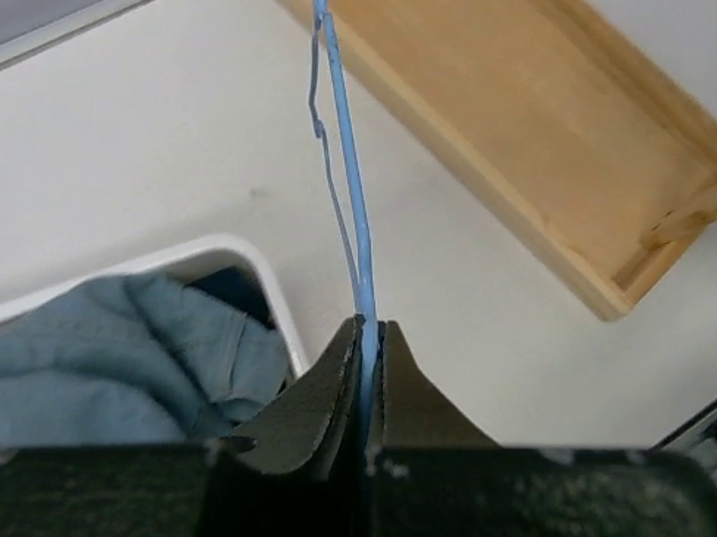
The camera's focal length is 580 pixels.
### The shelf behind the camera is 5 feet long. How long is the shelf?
The shelf is 5 feet long.

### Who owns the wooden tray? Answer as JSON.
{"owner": null, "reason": "can't tell from the photo"}

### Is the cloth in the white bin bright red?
No, the cloth in the white bin is blue.

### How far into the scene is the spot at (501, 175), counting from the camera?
roughly 57.2 centimetres

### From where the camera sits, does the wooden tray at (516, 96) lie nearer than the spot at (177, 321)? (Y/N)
N

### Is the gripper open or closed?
The gripper is closed around a thin light-blue object.

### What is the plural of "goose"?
Geese

